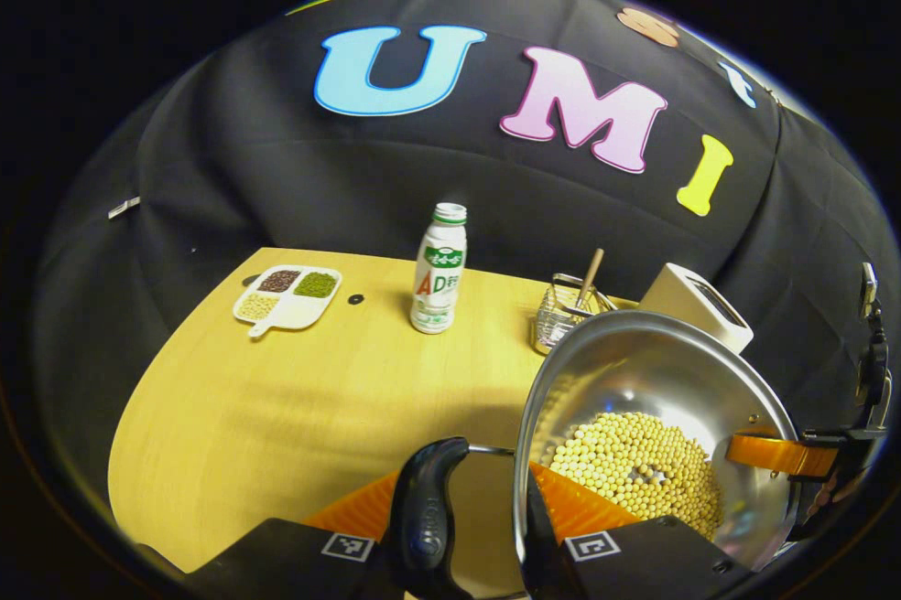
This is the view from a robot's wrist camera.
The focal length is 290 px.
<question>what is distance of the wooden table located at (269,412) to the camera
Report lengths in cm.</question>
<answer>Depth: 27.1 centimetres.</answer>
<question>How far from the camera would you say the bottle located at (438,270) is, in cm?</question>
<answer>I'd say 35.4 centimetres.</answer>
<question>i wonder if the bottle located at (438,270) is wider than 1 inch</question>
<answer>Yep</answer>
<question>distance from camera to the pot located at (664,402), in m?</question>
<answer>Close to 0.224 metres.</answer>
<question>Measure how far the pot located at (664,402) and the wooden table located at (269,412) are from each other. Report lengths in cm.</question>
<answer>Somewhere around 41.7 centimetres.</answer>
